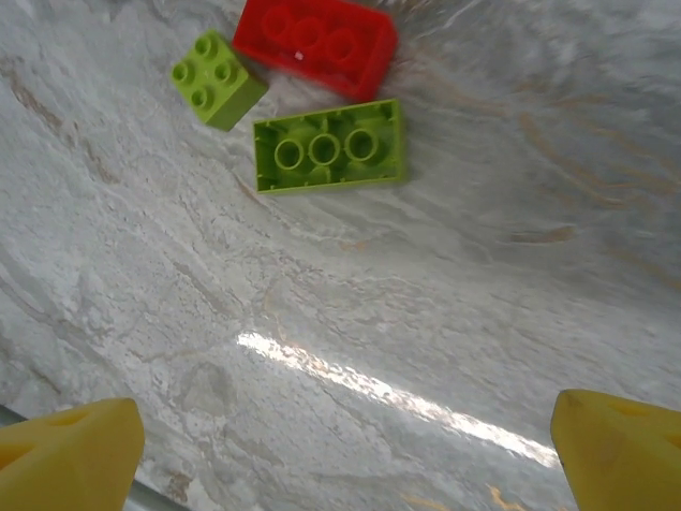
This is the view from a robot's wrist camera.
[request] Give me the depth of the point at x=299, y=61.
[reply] Around 17.7 centimetres
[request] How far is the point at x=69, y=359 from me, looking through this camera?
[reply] Around 25.6 centimetres
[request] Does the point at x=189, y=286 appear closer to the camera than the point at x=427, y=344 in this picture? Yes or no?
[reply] No
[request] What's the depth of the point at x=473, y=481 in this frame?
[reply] Around 18.3 centimetres
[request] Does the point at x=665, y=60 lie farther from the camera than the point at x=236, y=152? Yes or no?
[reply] No
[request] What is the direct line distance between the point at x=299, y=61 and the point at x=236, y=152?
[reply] Around 5.7 centimetres
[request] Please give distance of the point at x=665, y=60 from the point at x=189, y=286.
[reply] Around 23.1 centimetres
